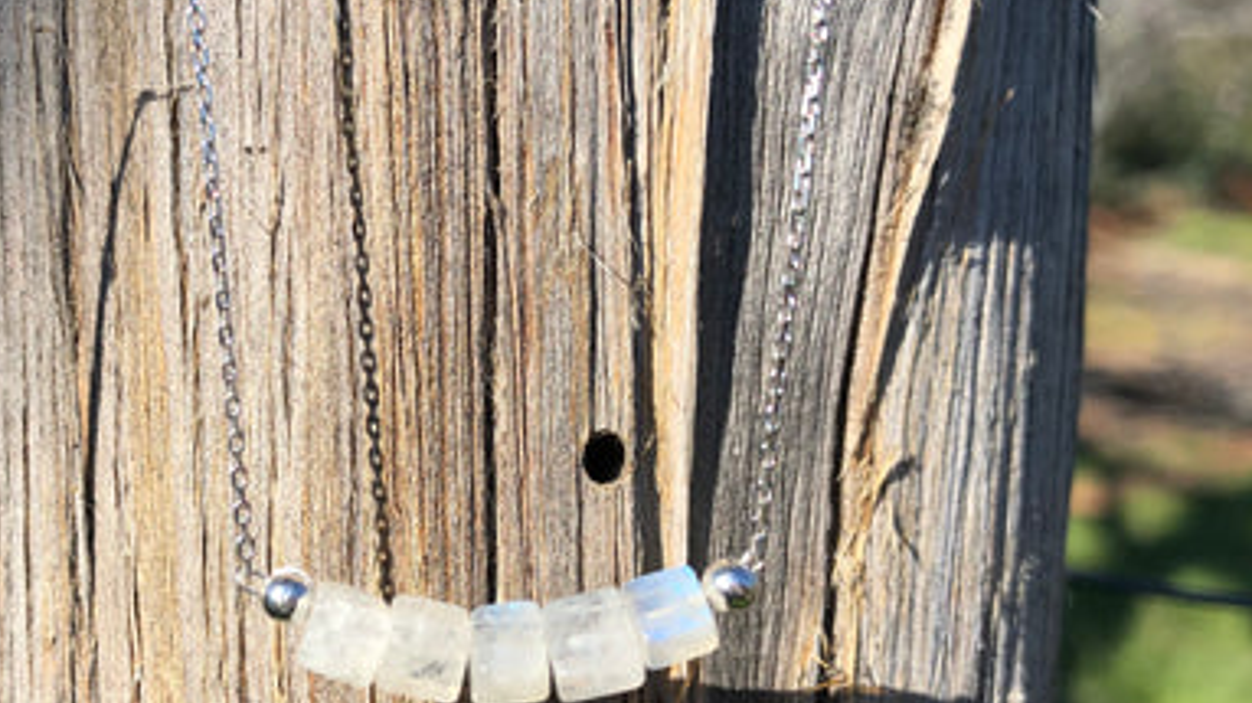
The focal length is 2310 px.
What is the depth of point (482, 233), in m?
0.18
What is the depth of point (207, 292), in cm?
18.7
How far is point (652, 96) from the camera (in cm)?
18.4
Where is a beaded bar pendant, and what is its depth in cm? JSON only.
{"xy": [508, 639], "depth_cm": 18.3}
